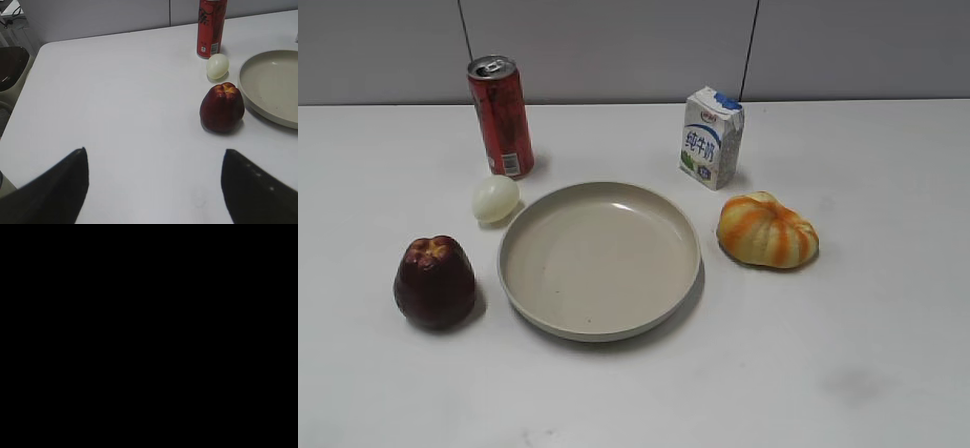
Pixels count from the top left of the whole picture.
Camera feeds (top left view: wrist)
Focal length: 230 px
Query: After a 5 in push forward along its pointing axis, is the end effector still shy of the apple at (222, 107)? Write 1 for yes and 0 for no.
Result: 1
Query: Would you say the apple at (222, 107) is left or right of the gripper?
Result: right
